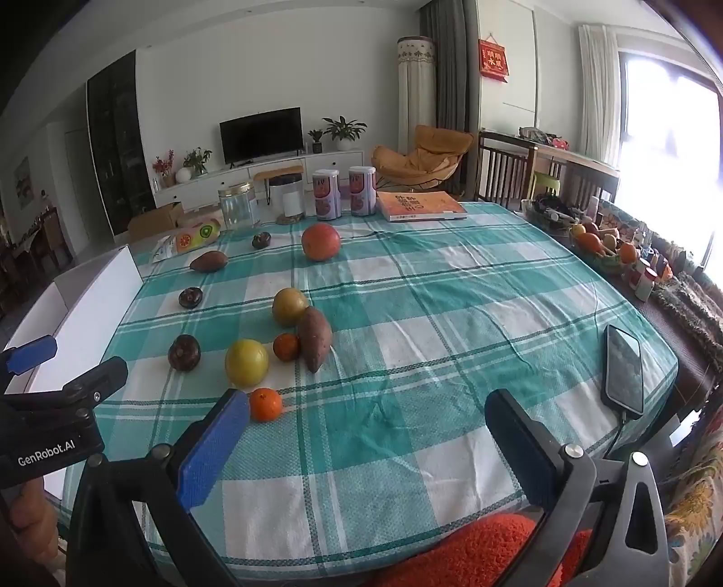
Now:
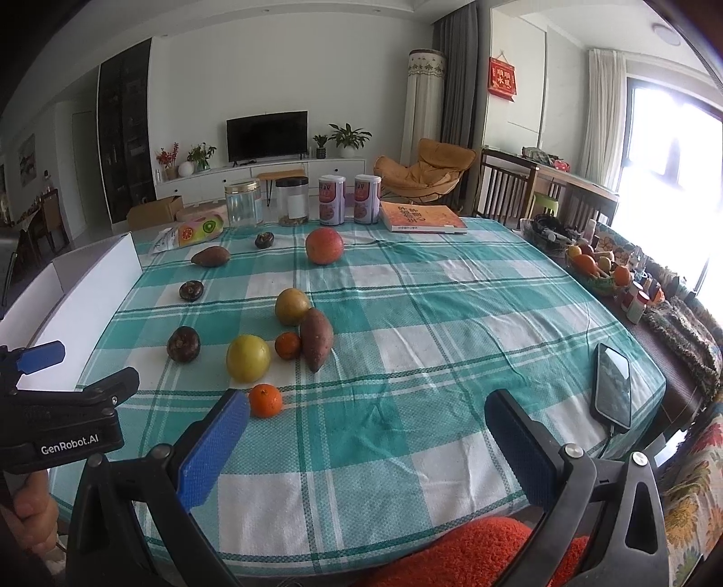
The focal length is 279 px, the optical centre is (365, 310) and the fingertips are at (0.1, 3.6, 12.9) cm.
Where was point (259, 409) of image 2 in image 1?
[259, 414]
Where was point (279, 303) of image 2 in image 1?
[276, 304]
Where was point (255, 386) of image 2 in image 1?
[255, 390]
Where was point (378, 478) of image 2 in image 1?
[381, 479]
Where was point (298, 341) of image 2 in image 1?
[295, 342]
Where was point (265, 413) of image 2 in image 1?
[265, 417]
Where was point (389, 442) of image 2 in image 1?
[391, 440]
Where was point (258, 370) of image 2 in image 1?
[257, 374]
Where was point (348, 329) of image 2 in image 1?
[347, 325]
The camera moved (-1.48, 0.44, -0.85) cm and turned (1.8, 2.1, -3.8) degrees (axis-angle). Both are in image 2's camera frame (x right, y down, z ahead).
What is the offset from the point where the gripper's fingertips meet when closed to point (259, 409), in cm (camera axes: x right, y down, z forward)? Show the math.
Same point in image 1: (259, 414)
Lens distortion: too large to triangulate
Depth by eye ~ 24.0 cm
Right of the camera ~ -10.1 cm
Down from the camera ~ 9.5 cm
From the fingertips = (right, down, depth) - fingertips = (-10.1, 9.5, 24.0) - (0.1, 3.6, 12.9) = (-10.2, 5.9, 11.1) cm
Between the fingers? no
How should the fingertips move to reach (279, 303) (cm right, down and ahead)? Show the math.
Same point in image 1: (276, 304)
Lens distortion: small
Corrected for the turn = (276, 304) rotated by (-1.8, -2.1, 3.8) degrees = (265, 306)
Shift in x = 265 - 279 = -14 px
Pixels from centre = 265 - 365 = -100 px
Depth = (focal length * move right - pixels from centre * move ahead) / shift = (279 * (-1.48) - (-100) * (-0.85)) / (-14) = (-412.92 - 85) / (-14) = -497.92 / (-14) = 35.6 cm
Right of the camera ~ -11.5 cm
Down from the camera ~ -1.0 cm
From the fingertips = (right, down, depth) - fingertips = (-11.5, -1.0, 35.6) - (0.1, 3.6, 12.9) = (-11.6, -4.6, 22.7) cm
Between the fingers? no
